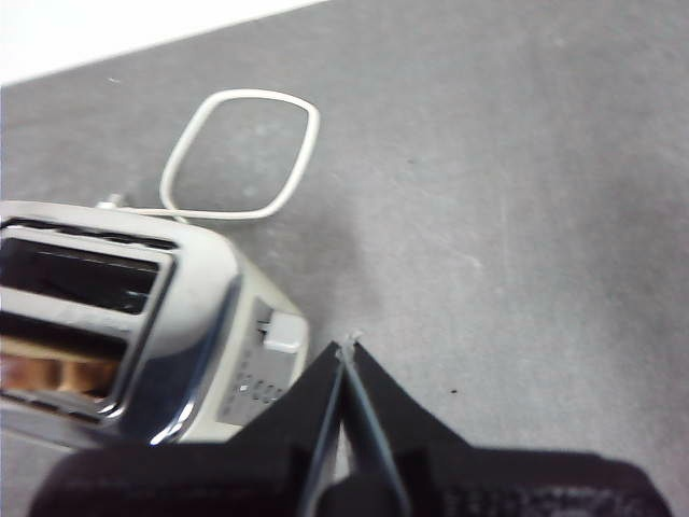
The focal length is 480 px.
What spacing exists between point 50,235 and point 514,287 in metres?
0.386

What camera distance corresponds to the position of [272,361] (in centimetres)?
37.1

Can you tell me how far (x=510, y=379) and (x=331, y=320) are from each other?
0.572 ft

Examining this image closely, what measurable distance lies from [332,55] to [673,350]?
492 mm

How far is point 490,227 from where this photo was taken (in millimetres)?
485

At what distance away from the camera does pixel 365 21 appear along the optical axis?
2.068ft

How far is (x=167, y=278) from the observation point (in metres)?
0.318

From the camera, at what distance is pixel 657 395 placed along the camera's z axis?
399 millimetres

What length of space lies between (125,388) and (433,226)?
0.319 meters

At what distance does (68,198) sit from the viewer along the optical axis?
0.609m

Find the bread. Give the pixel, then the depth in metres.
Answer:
[54, 375], 0.278 metres

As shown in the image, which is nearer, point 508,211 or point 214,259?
point 214,259

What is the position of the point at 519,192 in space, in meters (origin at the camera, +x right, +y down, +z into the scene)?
(0.169, -0.065, 0.493)

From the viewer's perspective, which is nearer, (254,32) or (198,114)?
(198,114)

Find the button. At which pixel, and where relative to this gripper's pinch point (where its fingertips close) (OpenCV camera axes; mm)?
[282,332], offset (-49, 26, 202)

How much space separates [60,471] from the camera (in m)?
0.053

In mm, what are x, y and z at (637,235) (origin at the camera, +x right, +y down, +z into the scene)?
(264, -20, 453)

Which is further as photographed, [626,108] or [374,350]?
[626,108]

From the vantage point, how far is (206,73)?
65.0 centimetres
